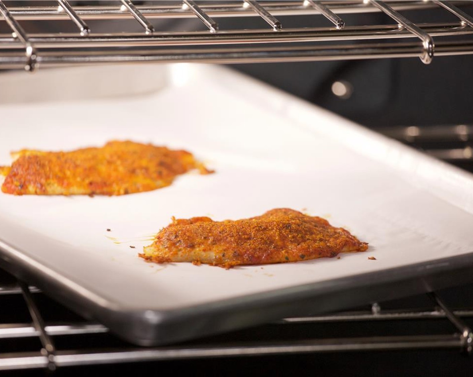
<question>Figure out the length of the seasoned fish fillet at (250, 240).
A) 3.4 centimetres
B) 16.0 centimetres
C) 7.4 centimetres</question>
<answer>B</answer>
